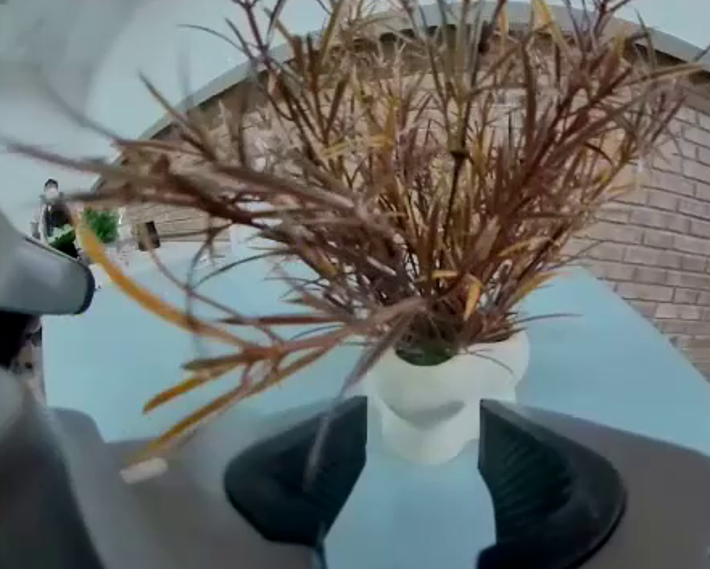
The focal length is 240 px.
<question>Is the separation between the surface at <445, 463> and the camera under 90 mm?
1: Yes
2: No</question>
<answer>2</answer>
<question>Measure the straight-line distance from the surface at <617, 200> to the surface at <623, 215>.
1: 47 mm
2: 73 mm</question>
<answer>1</answer>
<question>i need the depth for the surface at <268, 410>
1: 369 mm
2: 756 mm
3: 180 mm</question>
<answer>3</answer>
